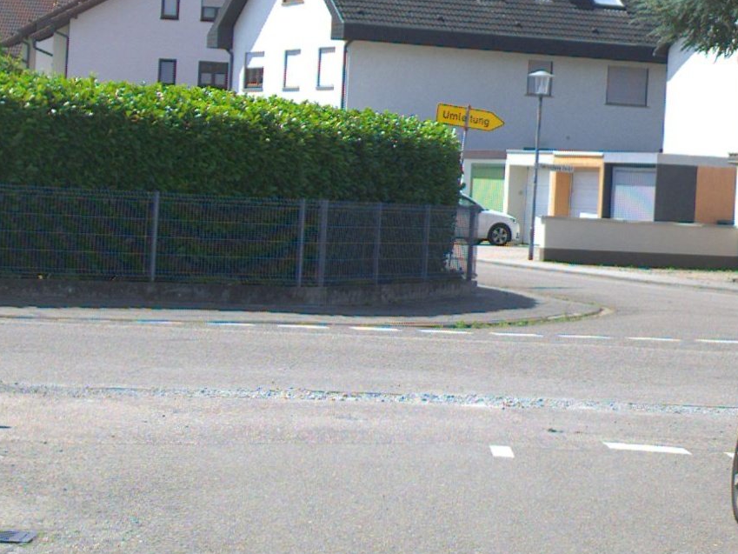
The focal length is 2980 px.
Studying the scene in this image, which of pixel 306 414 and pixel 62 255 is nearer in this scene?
pixel 306 414

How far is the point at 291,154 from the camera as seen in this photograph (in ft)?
118

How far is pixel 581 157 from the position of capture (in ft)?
257

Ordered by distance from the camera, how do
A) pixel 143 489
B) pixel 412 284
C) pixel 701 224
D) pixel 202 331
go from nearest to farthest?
pixel 143 489 → pixel 202 331 → pixel 412 284 → pixel 701 224

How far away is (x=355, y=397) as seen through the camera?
21.2m

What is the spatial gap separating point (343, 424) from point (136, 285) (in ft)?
51.1

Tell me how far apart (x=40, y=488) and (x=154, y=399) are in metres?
4.51

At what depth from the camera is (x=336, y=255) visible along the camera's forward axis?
3715cm

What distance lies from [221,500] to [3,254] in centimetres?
1882

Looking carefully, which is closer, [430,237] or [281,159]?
[281,159]

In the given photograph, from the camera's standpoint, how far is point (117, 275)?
34606mm

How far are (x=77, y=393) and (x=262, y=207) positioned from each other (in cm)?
1554

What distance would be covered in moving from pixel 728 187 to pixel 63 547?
2419 inches

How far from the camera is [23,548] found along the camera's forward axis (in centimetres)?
1291

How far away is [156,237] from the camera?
3480 cm

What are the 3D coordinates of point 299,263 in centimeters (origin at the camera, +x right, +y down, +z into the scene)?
(-85, -16, 3632)

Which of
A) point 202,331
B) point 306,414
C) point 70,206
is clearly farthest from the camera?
point 70,206

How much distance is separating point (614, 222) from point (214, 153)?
3343 cm

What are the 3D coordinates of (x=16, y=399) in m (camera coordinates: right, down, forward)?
(-2.28, 0.79, 19.34)

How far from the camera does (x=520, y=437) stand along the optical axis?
18773mm

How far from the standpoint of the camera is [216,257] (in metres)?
35.4

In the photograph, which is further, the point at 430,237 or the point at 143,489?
the point at 430,237

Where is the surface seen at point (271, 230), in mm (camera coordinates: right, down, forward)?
(-1171, -563, 35760)
